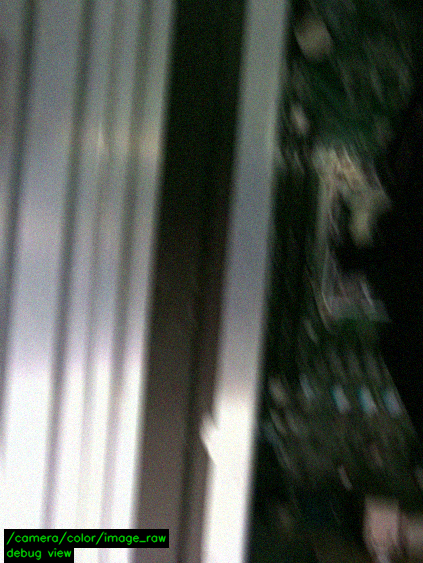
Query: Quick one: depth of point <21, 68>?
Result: Approximately 0.223 metres.
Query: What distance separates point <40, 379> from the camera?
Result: Approximately 0.224 metres.
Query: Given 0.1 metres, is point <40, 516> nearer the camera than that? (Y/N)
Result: N.
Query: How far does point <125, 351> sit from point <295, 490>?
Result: Approximately 0.135 metres.
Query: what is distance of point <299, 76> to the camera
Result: Approximately 0.207 metres.
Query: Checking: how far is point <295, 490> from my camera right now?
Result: Approximately 0.205 metres.
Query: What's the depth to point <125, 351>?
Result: Approximately 0.231 metres.
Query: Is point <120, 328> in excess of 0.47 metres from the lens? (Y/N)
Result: N.
